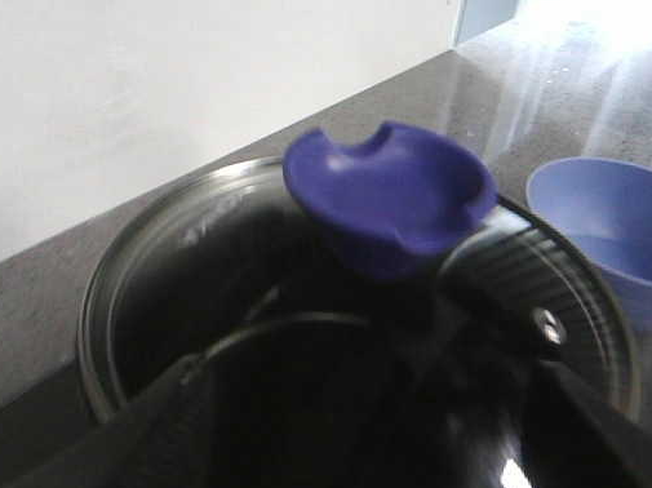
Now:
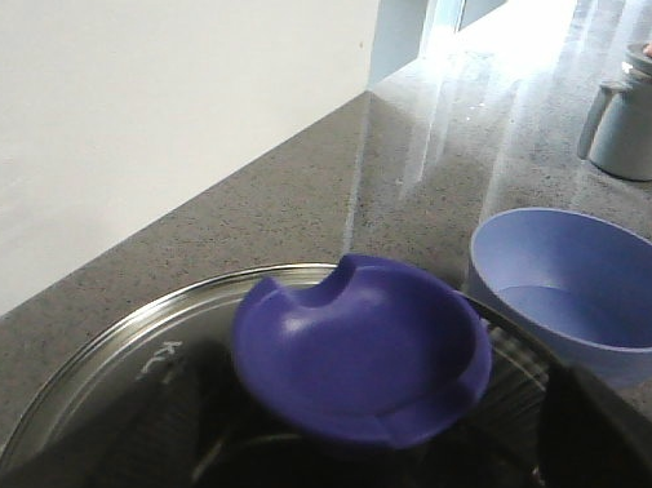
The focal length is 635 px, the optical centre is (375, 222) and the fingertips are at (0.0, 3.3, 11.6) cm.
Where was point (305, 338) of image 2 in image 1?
[343, 176]
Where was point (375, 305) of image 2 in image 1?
[405, 163]
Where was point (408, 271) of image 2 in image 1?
[437, 140]
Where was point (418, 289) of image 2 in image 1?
[443, 152]
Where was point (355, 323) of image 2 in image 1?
[386, 172]
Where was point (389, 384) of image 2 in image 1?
[406, 215]
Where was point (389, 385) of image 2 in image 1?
[406, 216]
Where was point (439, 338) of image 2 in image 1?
[454, 189]
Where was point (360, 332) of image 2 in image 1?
[390, 179]
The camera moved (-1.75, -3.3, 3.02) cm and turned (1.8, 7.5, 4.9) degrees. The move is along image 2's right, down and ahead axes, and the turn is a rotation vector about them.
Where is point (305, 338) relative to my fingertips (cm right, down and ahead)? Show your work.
Same point in image 1: (343, 176)
Lens distortion: small
With the camera's turn undone = (343, 176) rotated by (-1.8, -7.5, -4.9) degrees = (256, 202)
Disparity in y = 202 - 338 = -136 px
Pixels from centre = 202 - 222 = -20 px
Depth = (focal length * move down - pixels from centre * move ahead) / disparity = (635 * (-3.3) - (-20) * 3.02) / (-136) = (-2095.5 - (-60.4)) / (-136) = -2035.1 / (-136) = 15.0 cm
Right of the camera = (x - centre x) * depth / focal length = (305 - 375) * 15.0 / 635 = -1.7 cm
Down from the camera = (y - centre y) * depth / focal length = (338 - 222) * 15.0 / 635 = 2.7 cm
Offset = (right, down, depth) - fingertips = (-1.7, 2.7, 15.0) - (0.0, 3.3, 11.6) = (-1.7, -0.6, 3.4) cm
Would the fingertips close on that exact spot? no
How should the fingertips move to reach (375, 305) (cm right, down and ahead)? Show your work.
Same point in image 1: (405, 163)
Lens distortion: small
With the camera's turn undone = (405, 163) rotated by (-1.8, -7.5, -4.9) degrees = (318, 184)
Disparity in y = 184 - 305 = -121 px
Pixels from centre = 184 - 222 = -38 px
Depth = (focal length * move down - pixels from centre * move ahead) / disparity = (635 * (-3.3) - (-38) * 3.02) / (-121) = (-2095.5 - (-114.76)) / (-121) = -1980.74 / (-121) = 16.4 cm
Right of the camera = (x - centre x) * depth / focal length = (375 - 375) * 16.4 / 635 = 0.0 cm
Down from the camera = (y - centre y) * depth / focal length = (305 - 222) * 16.4 / 635 = 2.1 cm
Offset = (right, down, depth) - fingertips = (0.0, 2.1, 16.4) - (0.0, 3.3, 11.6) = (0.0, -1.2, 4.8) cm
Would the fingertips close on that exact spot? no
